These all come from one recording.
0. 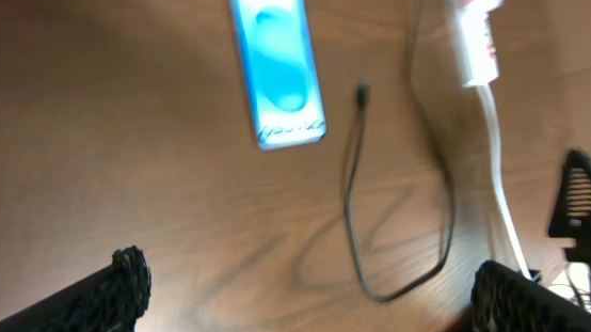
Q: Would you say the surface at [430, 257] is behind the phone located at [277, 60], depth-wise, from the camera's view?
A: yes
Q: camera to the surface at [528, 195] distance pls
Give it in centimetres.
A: 60.1 cm
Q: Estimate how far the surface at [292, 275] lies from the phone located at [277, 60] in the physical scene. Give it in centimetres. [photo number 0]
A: 19.9 cm
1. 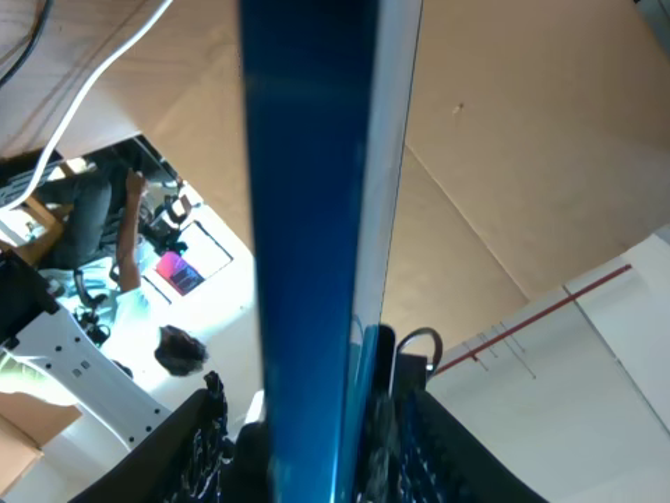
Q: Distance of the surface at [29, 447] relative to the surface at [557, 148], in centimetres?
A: 339.0 cm
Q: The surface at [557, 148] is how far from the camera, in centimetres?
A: 83.1 cm
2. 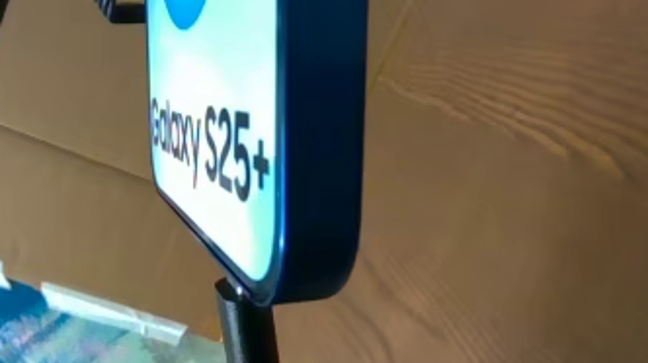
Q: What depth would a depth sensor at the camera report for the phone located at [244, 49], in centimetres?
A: 5.9 cm
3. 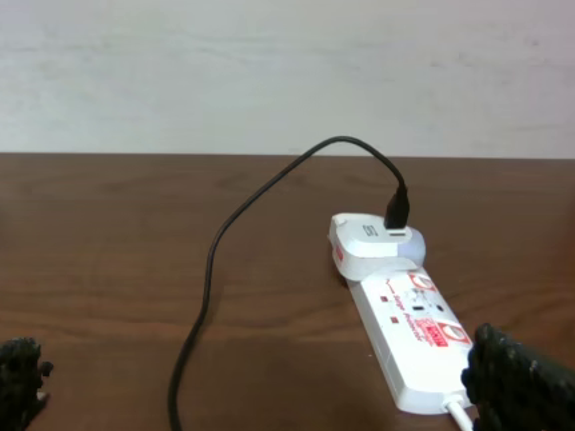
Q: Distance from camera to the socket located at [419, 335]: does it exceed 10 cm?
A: yes
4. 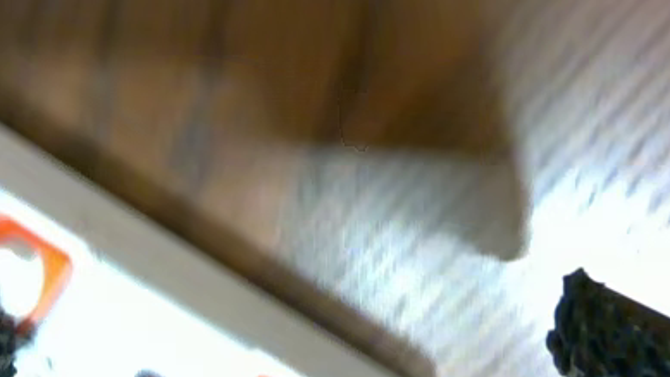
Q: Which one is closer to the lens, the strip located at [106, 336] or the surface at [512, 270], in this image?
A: the strip located at [106, 336]
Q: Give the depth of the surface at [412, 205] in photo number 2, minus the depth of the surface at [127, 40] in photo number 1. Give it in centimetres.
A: 23.8 cm
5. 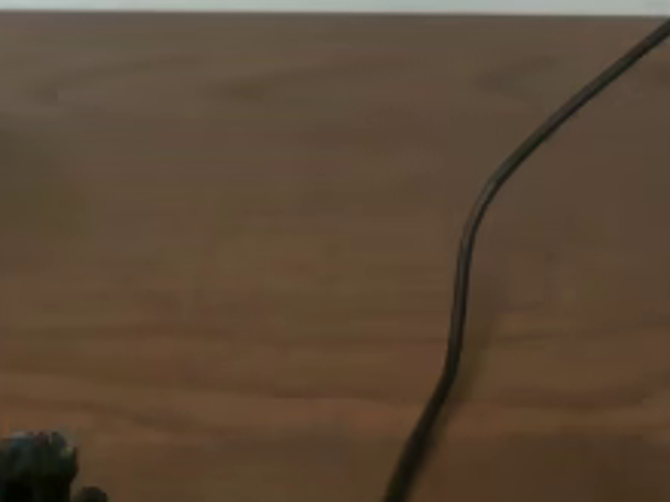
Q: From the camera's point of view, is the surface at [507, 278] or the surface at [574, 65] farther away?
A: the surface at [574, 65]
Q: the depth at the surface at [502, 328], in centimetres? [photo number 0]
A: 8.2 cm
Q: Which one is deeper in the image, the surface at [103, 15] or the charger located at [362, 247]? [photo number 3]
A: the surface at [103, 15]
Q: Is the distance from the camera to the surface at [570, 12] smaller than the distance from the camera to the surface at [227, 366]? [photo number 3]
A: no
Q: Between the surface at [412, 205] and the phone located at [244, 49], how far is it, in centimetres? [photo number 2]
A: 65.1 cm
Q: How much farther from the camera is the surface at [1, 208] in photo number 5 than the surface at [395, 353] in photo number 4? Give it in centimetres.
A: 34.2 cm
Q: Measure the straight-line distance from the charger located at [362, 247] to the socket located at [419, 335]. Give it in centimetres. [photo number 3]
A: 8.1 cm
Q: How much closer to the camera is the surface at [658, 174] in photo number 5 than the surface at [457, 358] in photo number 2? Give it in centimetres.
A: 9.8 cm
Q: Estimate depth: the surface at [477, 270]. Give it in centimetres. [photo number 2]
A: 56.0 cm
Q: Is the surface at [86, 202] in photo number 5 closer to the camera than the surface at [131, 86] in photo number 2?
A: yes
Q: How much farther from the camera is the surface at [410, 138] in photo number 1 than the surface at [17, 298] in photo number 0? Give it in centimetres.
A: 66.0 cm
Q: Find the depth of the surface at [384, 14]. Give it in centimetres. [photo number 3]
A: 54.0 cm
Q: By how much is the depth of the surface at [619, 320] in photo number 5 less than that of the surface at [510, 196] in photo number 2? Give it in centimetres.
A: 19.8 cm
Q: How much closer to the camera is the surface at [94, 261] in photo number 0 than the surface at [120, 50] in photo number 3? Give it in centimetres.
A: 28.1 cm
